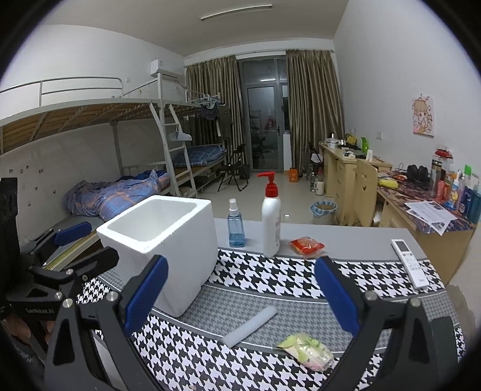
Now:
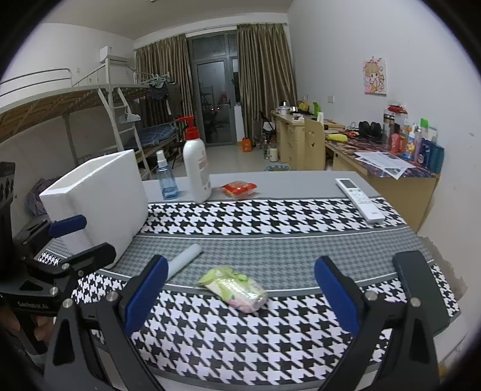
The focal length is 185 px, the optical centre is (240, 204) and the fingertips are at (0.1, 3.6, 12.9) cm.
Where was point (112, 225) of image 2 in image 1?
[185, 277]
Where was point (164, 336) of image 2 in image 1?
[240, 388]
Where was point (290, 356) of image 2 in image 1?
out of view
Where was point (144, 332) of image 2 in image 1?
[219, 384]
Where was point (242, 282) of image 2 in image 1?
[317, 348]
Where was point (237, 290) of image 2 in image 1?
[313, 355]
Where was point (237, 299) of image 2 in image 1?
[311, 362]
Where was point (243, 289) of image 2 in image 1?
[318, 355]
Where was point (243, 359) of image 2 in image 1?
out of view
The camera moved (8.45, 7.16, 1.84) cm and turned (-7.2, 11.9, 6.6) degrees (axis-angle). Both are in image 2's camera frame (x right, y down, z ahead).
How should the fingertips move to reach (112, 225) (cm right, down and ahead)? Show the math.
Match in image 1: (185, 277)
Lens distortion: too large to triangulate
Estimated depth: about 26.8 cm
Right of the camera: about -22.8 cm
Down from the camera: about 3.6 cm
Offset = (right, down, depth) - fingertips = (-22.8, 3.6, 26.8) - (0.1, 3.6, 12.9) = (-22.9, 0.0, 13.9) cm
Is that point where the fingertips would close? no
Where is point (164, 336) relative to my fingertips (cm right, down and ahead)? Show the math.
Match in image 1: (240, 388)
Lens distortion: too large to triangulate
Estimated depth: about 16.8 cm
Right of the camera: about -9.3 cm
Down from the camera: about 16.1 cm
Offset = (right, down, depth) - fingertips = (-9.3, 16.1, 16.8) - (0.1, 3.6, 12.9) = (-9.4, 12.5, 3.9) cm
Is that point where the fingertips would close? no
